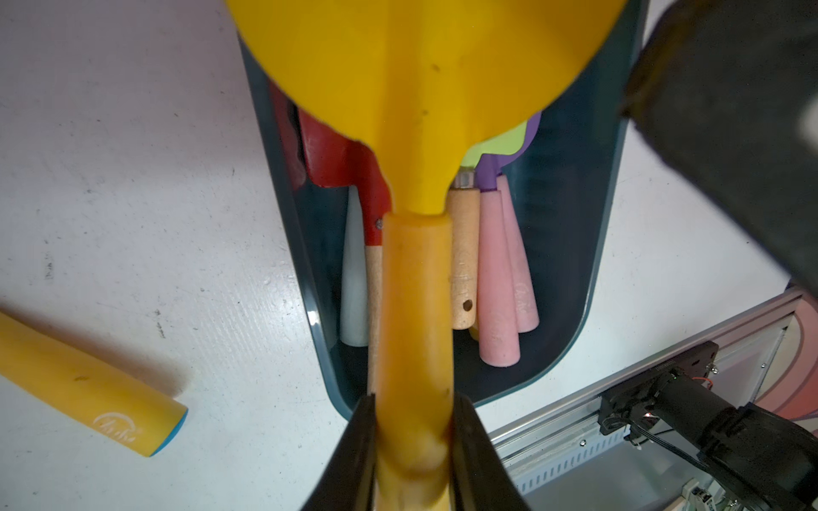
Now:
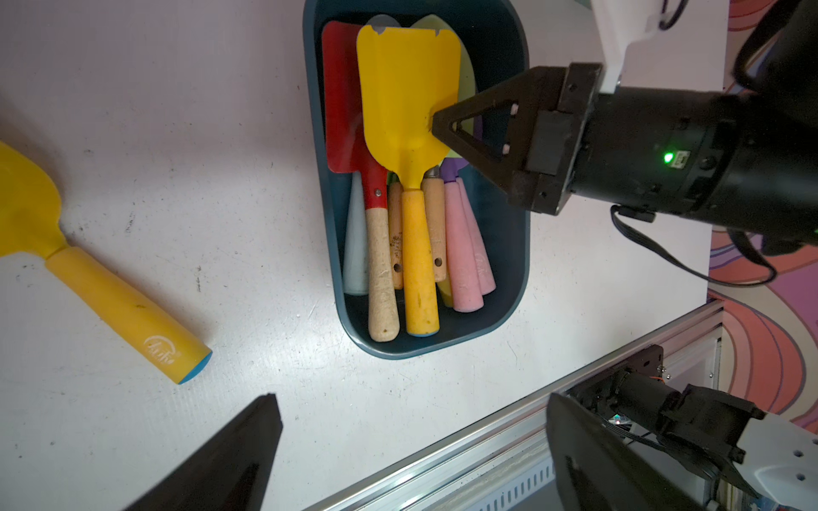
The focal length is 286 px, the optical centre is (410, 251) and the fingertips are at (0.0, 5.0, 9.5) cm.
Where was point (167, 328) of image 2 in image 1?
[122, 398]
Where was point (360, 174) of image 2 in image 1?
[358, 190]
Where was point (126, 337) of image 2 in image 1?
[70, 414]
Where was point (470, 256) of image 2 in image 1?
[509, 295]
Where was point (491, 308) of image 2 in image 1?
[531, 351]
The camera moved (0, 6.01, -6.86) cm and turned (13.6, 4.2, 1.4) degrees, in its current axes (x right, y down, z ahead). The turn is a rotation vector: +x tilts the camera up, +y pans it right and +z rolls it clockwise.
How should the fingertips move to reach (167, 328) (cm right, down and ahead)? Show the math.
In image 1: (122, 398)
Lens distortion: small
Without the rotation = (122, 398) rotated by (-13.6, -4.2, -1.4) degrees = (19, 529)
Parallax in y = 529 - 328 = 201 px
Pixels from centre = 529 - 251 = 278 px
Depth = (focal length · move down - pixels from centre · move ahead) / parallax = (286 · 6.01 - 278 · (-6.86)) / 201 = (1718.86 - (-1907.08)) / 201 = 3625.94 / 201 = 18.0 cm
Right of the camera ≈ -15.3 cm
Down from the camera ≈ 4.6 cm
From the fingertips = (right, down, depth) - fingertips = (-15.3, 4.6, 18.0) - (0.0, 5.0, 9.5) = (-15.3, -0.4, 8.5) cm
Between the fingers? no
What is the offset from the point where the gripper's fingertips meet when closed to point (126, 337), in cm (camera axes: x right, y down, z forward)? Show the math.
In image 1: (70, 414)
Lens distortion: small
Without the rotation = (70, 414) rotated by (-13.6, -4.2, -1.4) degrees = (-64, 561)
Parallax in y = 561 - 337 = 224 px
Pixels from centre = 561 - 251 = 310 px
Depth = (focal length · move down - pixels from centre · move ahead) / parallax = (286 · 6.01 - 310 · (-6.86)) / 224 = (1718.86 - (-2126.6)) / 224 = 3845.46 / 224 = 17.2 cm
Right of the camera ≈ -17.1 cm
Down from the camera ≈ 4.9 cm
From the fingertips = (right, down, depth) - fingertips = (-17.1, 4.9, 17.2) - (0.0, 5.0, 9.5) = (-17.1, -0.1, 7.7) cm
Between the fingers? no
